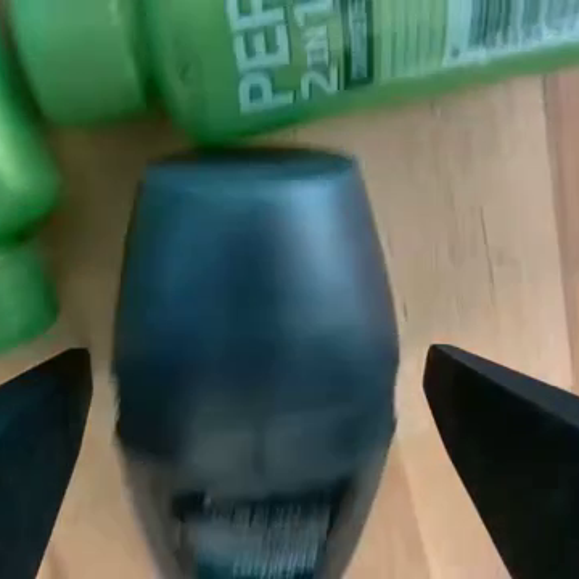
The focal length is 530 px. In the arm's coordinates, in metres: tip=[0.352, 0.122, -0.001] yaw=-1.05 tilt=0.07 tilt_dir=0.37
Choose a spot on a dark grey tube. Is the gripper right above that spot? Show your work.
Dark grey tube: at (256, 322)
Going straight down, the gripper lands at: (273, 379)
Gap right in the picture ≈ -0.006 m
Gap up in the picture ≈ 0.022 m
Picture right, in the arm's axes = (cos(yaw), sin(yaw)) = (cos(-1.05), sin(-1.05)) = (0.498, -0.867)
Picture up, in the arm's axes = (-sin(yaw), cos(yaw)) = (0.867, 0.498)
Move = gap right * picture right + gap up * picture up = -0.006 * (0.498, -0.867) + 0.022 * (0.867, 0.498) = (0.016, 0.016) m
Target = tip + move = (0.352, 0.122) + (0.016, 0.016) = (0.368, 0.138) m
Length of the move = sqrt(0.016^2 + 0.016^2) = 0.023 m
Lined up (within 0.02 m)? 0.023 >= 0.02, so no
